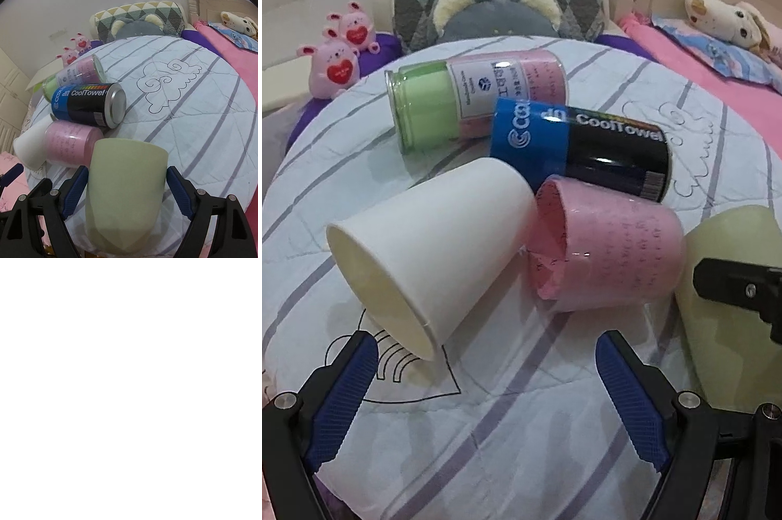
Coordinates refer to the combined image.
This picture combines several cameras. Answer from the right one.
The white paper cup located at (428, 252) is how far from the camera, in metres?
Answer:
0.111 m
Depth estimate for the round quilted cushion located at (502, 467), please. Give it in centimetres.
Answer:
12.5 cm
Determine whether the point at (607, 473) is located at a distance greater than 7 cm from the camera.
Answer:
Yep
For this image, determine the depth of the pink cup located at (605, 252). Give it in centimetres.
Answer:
13.5 cm
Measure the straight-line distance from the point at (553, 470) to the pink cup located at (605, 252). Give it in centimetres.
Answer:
10.2 cm
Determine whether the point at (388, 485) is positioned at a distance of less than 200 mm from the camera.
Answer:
Yep
